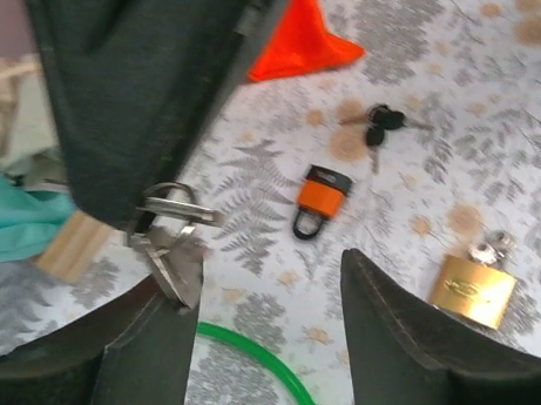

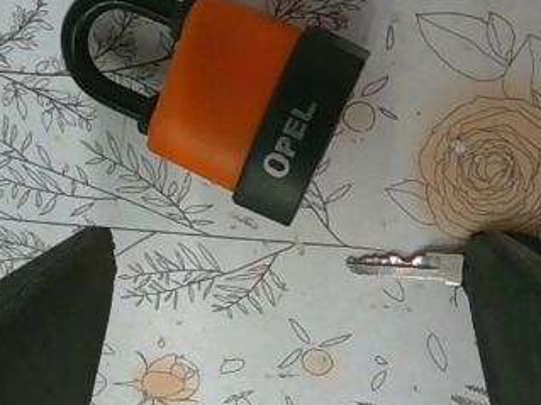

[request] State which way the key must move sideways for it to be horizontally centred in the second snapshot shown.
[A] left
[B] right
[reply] A
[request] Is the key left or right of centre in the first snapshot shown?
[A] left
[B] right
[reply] B
